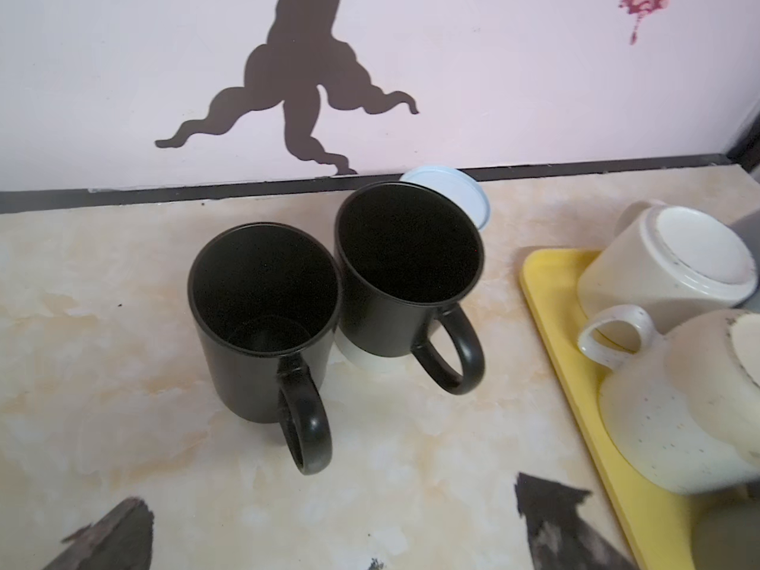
Question: hmm, the yellow tray at <658, 514>... left of my hand or right?
Answer: Right

Question: hmm, the black mug at <263, 285>... left of my hand or right?
Answer: Left

Question: Tell me whether the jaws would still fall short of the yellow tray at <658, 514> once pushed 86 mm along their axis.
Answer: Yes

Question: Tell me how much farther the gripper must advance to line up with the black mug at <263, 285>. Answer in mm.
Answer: ~179 mm

